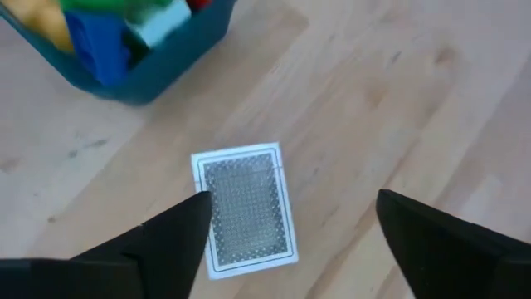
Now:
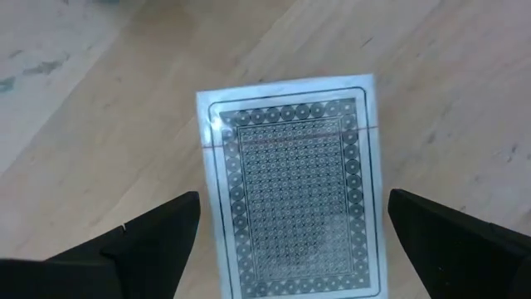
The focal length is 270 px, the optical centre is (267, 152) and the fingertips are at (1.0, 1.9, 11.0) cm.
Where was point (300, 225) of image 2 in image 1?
[249, 220]
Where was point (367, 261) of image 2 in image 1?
[284, 236]
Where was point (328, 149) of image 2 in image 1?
[260, 179]
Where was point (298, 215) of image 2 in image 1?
[247, 215]
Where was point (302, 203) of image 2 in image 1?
[248, 208]
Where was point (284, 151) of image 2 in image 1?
[237, 182]
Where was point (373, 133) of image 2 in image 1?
[281, 170]
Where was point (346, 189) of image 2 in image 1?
[270, 200]
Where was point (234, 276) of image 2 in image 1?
[214, 253]
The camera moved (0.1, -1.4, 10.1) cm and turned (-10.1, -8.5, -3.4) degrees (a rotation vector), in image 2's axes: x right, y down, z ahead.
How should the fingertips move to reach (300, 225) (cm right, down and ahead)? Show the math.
In image 1: (249, 220)
Lens distortion: small
Corrected for the turn = (249, 220) rotated by (10.1, 8.5, 3.4) degrees = (287, 171)
Shift in y = 171 - 225 = -54 px
Pixels from centre = 171 - 152 = 19 px
Depth = (focal length * move down - pixels from centre * move ahead) / shift = (270 * (-1.4) - 19 * 10.1) / (-54) = (-378 - 191.9) / (-54) = -569.9 / (-54) = 10.6 cm
Right of the camera = (x - centre x) * depth / focal length = (300 - 267) * 10.6 / 270 = 1.3 cm
Down from the camera = (y - centre y) * depth / focal length = (225 - 152) * 10.6 / 270 = 2.9 cm
Offset = (right, down, depth) - fingertips = (1.3, 2.9, 10.6) - (1.0, 1.9, 11.0) = (0.3, 1.0, -0.4) cm
Would the fingertips close on that exact spot? yes
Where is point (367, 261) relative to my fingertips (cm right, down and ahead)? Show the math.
In image 1: (284, 236)
Lens distortion: small
Corrected for the turn = (284, 236) rotated by (10.1, 8.5, 3.4) degrees = (320, 189)
Shift in y = 189 - 261 = -72 px
Pixels from centre = 189 - 152 = 37 px
Depth = (focal length * move down - pixels from centre * move ahead) / shift = (270 * (-1.4) - 37 * 10.1) / (-72) = (-378 - 373.7) / (-72) = -751.7 / (-72) = 10.4 cm
Right of the camera = (x - centre x) * depth / focal length = (367 - 267) * 10.4 / 270 = 3.9 cm
Down from the camera = (y - centre y) * depth / focal length = (261 - 152) * 10.4 / 270 = 4.2 cm
Offset = (right, down, depth) - fingertips = (3.9, 4.2, 10.4) - (1.0, 1.9, 11.0) = (2.9, 2.3, -0.6) cm
Would the fingertips close on that exact spot? no
